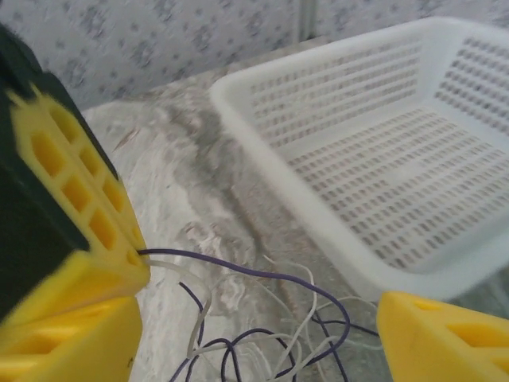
Should the TCP slide left or right to align with the white basket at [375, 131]?
1) right
2) left
1)
how far away is the white basket from the camera in this shot
1) 15.6 in
2) 8.7 in
1)
